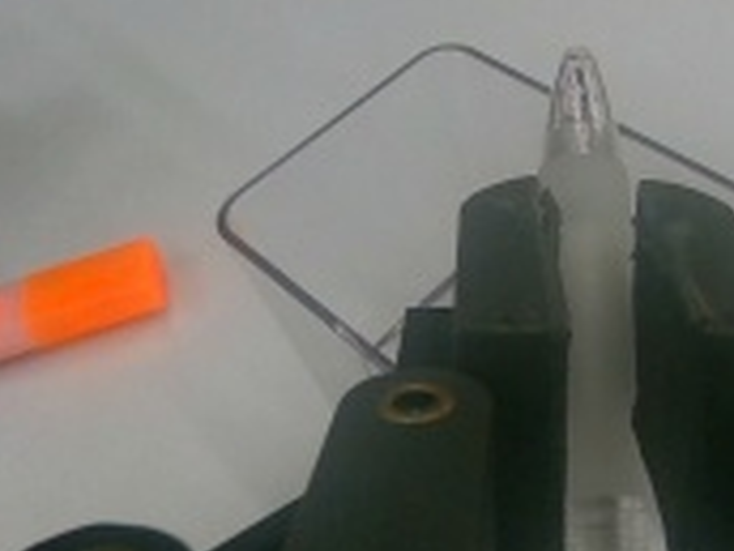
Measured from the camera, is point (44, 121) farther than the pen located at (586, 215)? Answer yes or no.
yes
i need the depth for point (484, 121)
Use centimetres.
32.3 centimetres
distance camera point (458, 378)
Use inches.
3.1 inches
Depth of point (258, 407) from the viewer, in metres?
0.271 metres
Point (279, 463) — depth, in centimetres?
25.7 centimetres
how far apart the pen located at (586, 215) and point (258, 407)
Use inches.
7.3 inches
